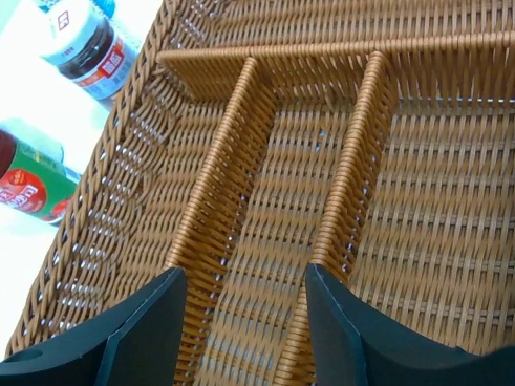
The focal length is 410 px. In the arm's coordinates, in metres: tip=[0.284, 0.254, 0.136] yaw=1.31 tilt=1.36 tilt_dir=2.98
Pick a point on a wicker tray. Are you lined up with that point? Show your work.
Wicker tray: pixel (379, 124)
Where the gripper would land if lowered straight down: (331, 330)
Offset right in the picture ≈ 0.048 m
Offset up in the picture ≈ 0.109 m
Picture right, in the arm's axes = (cos(yaw), sin(yaw)) = (cos(1.31), sin(1.31)) = (0.258, 0.966)
Picture up, in the arm's axes = (-sin(yaw), cos(yaw)) = (-0.966, 0.258)
Move = offset right · picture right + offset up · picture up = 0.048 · (0.258, 0.966) + 0.109 · (-0.966, 0.258) = (-0.093, 0.074) m
New position = tip + move = (0.284, 0.254) + (-0.093, 0.074) = (0.191, 0.328) m
Length of the move = √((-0.093)² + 0.074²) = 0.119 m
Lined up (within 0.02 m)? 0.119 ≥ 0.02, so no
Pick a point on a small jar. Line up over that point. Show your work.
Small jar: pixel (87, 50)
Where the gripper would land if lowered straight down: (331, 330)
Offset right in the picture ≈ -0.156 m
Offset up in the picture ≈ 0.219 m
Picture right, in the arm's axes = (cos(yaw), sin(yaw)) = (cos(1.31), sin(1.31)) = (0.258, 0.966)
Picture up, in the arm's axes = (-sin(yaw), cos(yaw)) = (-0.966, 0.258)
Move = offset right · picture right + offset up · picture up = -0.156 · (0.258, 0.966) + 0.219 · (-0.966, 0.258) = (-0.252, -0.094) m
New position = tip + move = (0.284, 0.254) + (-0.252, -0.094) = (0.032, 0.160) m
Length of the move = √((-0.252)² + (-0.094)²) = 0.269 m
Lined up before the move (within 0.02 m)? 0.269 ≥ 0.02, so no
